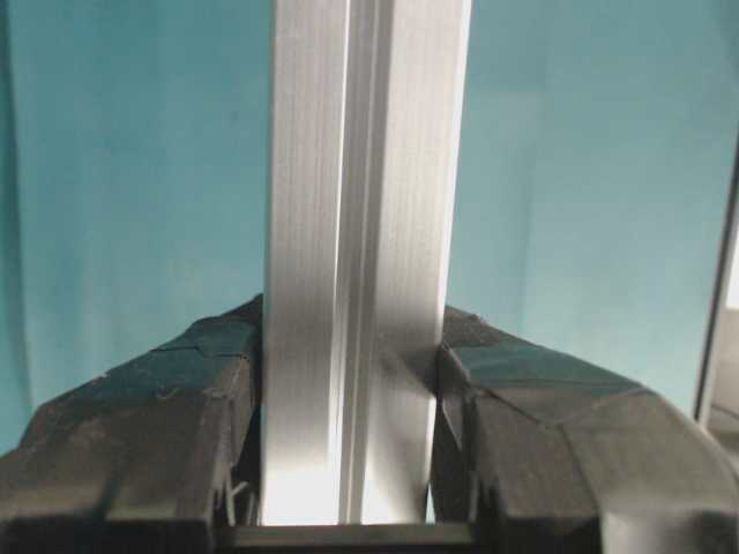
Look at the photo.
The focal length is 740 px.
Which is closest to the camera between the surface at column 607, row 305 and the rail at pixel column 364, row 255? The rail at pixel column 364, row 255 is nearer the lens.
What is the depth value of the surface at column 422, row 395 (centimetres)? About 12.1 cm.
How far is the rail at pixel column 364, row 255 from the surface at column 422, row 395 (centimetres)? Estimated: 2.5 cm.
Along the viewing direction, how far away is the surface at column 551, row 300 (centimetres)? I'd estimate 52.8 cm.
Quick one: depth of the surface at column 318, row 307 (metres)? Maybe 0.118 m.
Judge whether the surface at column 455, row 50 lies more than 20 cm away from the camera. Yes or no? No
